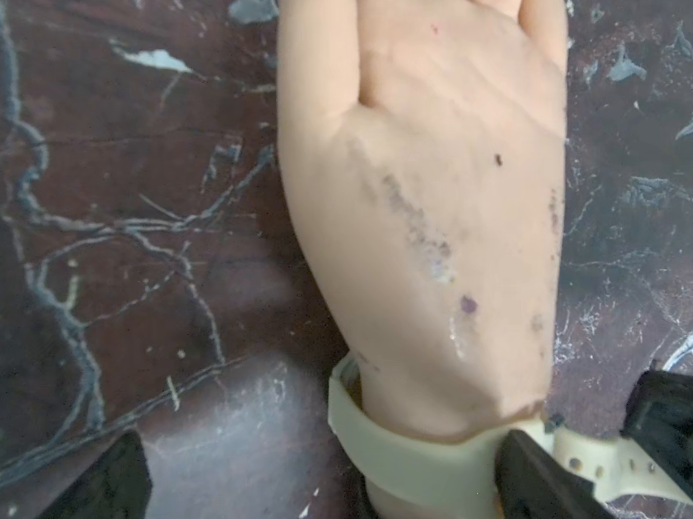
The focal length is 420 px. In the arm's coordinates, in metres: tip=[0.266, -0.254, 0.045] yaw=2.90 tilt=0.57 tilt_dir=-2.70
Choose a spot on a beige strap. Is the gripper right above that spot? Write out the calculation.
Beige strap: at (440, 476)
Going straight down, the gripper lands at: (275, 385)
Gap right in the picture ≈ 0.023 m
Gap up in the picture ≈ -0.006 m
Picture right, in the arm's axes = (cos(yaw), sin(yaw)) = (cos(2.90), sin(2.90)) = (-0.971, 0.239)
Picture up, in the arm's axes = (-sin(yaw), cos(yaw)) = (-0.239, -0.971)
Move = gap right * picture right + gap up * picture up = 0.023 * (-0.971, 0.239) + (-0.006) * (-0.239, -0.971) = (-0.021, 0.011) m
New position = tip + move = (0.266, -0.254) + (-0.021, 0.011) = (0.245, -0.243) m
Distance to move = sqrt((-0.021)^2 + 0.011^2) = 0.024 m
Lined up (within 0.02 m)? 0.024 >= 0.02, so no
